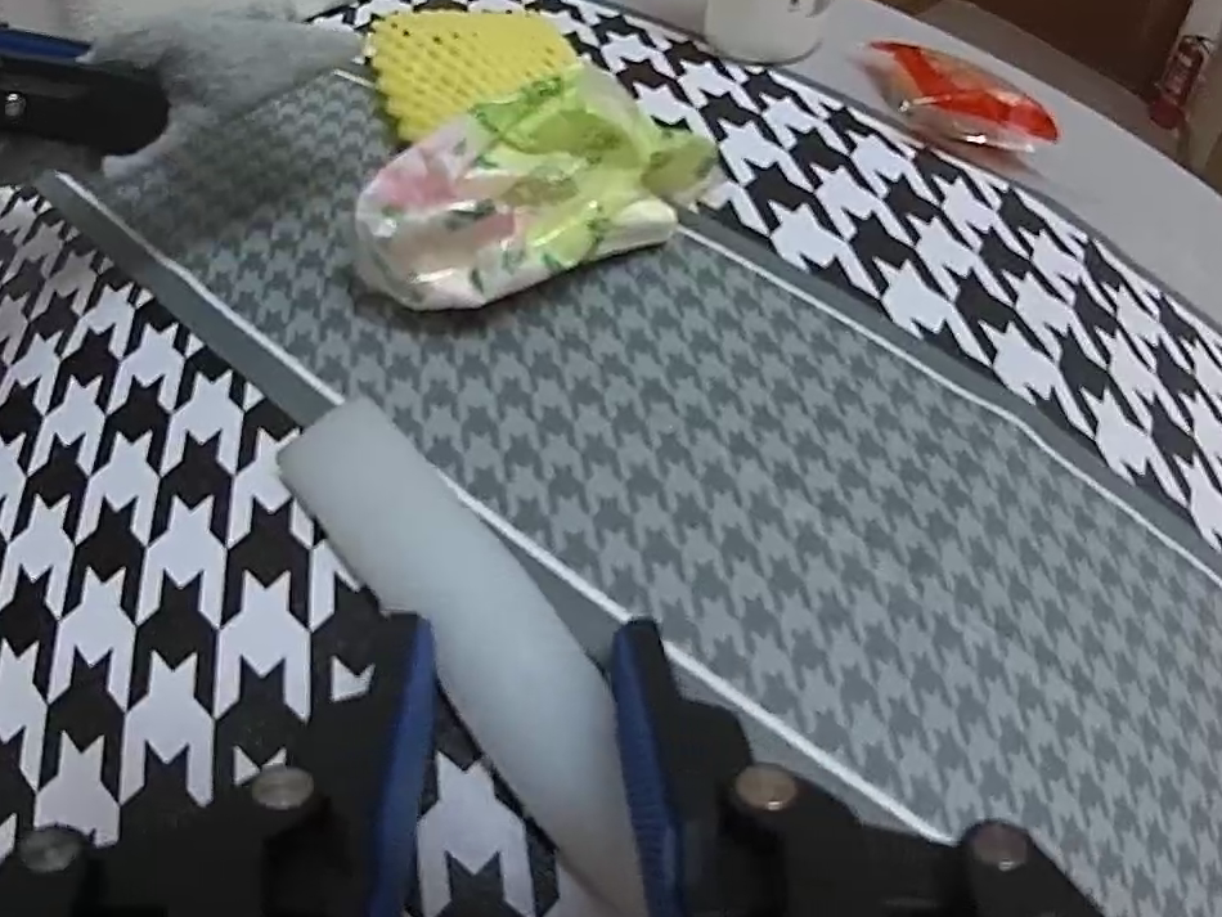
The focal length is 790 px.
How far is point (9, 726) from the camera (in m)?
0.114
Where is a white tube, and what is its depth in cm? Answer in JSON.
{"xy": [516, 673], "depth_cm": 11.9}
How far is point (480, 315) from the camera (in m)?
0.182
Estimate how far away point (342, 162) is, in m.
0.223
